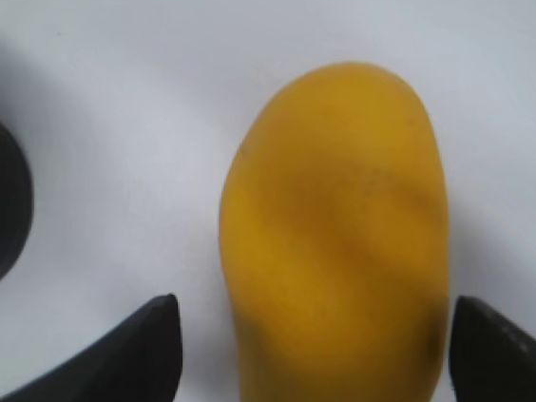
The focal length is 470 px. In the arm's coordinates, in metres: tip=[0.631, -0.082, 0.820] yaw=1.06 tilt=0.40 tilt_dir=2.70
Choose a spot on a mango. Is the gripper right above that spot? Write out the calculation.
Mango: pixel (328, 314)
Where the gripper would land: (313, 327)
Error right in the image ≈ 0.004 m
Error up in the image ≈ 0.006 m
Image right, in the arm's axes = (cos(yaw), sin(yaw)) = (cos(1.06), sin(1.06)) = (0.489, 0.872)
Image up, in the arm's axes = (-sin(yaw), cos(yaw)) = (-0.872, 0.489)
Move = error right × image right + error up × image up = 0.004 × (0.489, 0.872) + 0.006 × (-0.872, 0.489) = (-0.003, 0.006) m
New position = tip + move = (0.631, -0.082) + (-0.003, 0.006) = (0.628, -0.076) m
Distance to move = √((-0.003)² + 0.006²) = 0.007 m
Lined up (within 0.02 m)? 0.007 < 0.02, so yes
